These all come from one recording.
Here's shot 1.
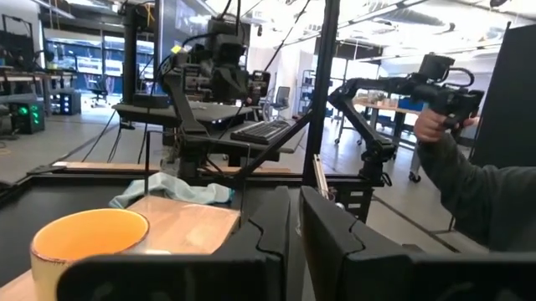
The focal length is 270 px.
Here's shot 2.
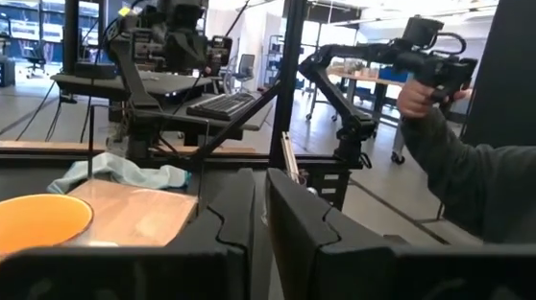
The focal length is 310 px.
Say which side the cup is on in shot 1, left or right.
left
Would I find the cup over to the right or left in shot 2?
left
